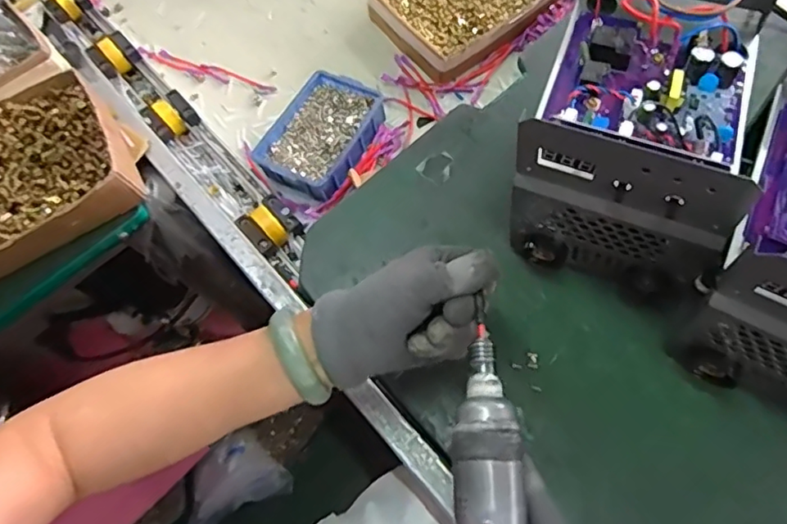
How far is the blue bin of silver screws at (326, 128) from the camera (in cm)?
67.3
